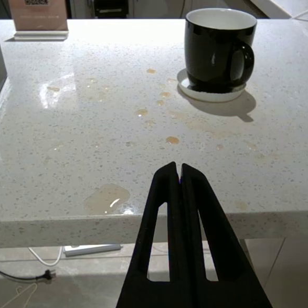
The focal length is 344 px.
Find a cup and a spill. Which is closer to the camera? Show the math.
Cup: at (217, 50), depth ≈ 43.5 cm
Spill: at (107, 198), depth ≈ 33.4 cm
Compare the depths: 33.4 < 43.5
Answer: spill
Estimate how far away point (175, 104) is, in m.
0.47
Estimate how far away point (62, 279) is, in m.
1.25
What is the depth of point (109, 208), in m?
0.32
